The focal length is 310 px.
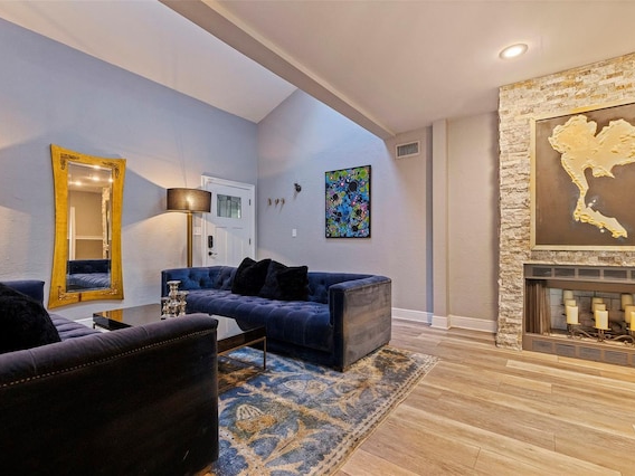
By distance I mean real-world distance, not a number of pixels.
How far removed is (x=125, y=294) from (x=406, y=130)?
4332 mm

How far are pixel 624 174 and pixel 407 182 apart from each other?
2.13 m

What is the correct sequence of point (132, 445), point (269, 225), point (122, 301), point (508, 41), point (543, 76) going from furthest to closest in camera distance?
point (269, 225) → point (122, 301) → point (543, 76) → point (508, 41) → point (132, 445)

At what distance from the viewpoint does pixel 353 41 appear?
242cm

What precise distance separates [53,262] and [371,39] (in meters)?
4.01

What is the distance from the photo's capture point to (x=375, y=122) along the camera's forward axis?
384 centimetres

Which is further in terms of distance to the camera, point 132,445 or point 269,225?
point 269,225

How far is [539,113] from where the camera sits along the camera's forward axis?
297 centimetres

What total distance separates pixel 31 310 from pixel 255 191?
472 cm

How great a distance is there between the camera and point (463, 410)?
6.39 feet

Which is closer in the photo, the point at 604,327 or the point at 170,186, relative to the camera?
the point at 604,327

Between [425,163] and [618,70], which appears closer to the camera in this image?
[618,70]

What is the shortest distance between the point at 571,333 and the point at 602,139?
70.4 inches

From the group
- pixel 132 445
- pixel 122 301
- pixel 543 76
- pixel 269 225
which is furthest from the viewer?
pixel 269 225

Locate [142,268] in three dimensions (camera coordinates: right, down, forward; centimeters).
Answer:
(-240, 42, 424)

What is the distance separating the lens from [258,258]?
588 centimetres

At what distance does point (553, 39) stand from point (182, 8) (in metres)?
2.75

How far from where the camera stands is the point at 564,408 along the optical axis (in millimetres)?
1968

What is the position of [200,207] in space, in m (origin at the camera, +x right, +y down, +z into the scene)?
(-1.67, -0.44, 4.42)

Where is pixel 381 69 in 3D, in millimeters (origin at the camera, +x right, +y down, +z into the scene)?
(584, -1526, 2795)

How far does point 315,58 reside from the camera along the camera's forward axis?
2617 millimetres

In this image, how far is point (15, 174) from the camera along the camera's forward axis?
3.23 metres

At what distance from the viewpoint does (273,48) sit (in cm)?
243
